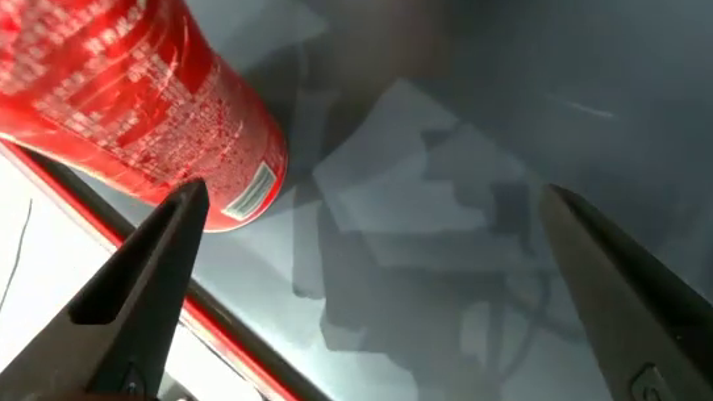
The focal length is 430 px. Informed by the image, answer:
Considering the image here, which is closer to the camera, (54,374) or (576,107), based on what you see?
(54,374)

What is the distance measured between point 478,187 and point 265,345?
0.134 meters

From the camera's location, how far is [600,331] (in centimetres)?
9.4

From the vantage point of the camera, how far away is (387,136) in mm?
232

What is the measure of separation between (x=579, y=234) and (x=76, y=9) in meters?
0.111

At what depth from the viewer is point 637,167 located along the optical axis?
22.3 centimetres

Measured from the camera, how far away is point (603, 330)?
3.66 inches

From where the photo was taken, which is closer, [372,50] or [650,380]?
[650,380]

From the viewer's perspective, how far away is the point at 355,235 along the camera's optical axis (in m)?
0.220

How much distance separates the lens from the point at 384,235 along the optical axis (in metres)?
0.219

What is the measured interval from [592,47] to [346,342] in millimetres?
201

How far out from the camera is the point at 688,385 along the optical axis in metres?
0.069

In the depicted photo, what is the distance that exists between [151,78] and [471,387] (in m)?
0.186

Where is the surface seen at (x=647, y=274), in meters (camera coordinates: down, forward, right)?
(0.015, 0.087, 0.058)

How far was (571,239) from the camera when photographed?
106 millimetres

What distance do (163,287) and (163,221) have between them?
0.018 m

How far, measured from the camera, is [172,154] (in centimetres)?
11.4

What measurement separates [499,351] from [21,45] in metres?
0.208

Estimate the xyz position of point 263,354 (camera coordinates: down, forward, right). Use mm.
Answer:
(76, 209, -46)

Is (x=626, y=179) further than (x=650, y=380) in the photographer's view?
Yes

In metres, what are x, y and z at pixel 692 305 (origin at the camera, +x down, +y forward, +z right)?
(0.019, 0.080, 0.062)
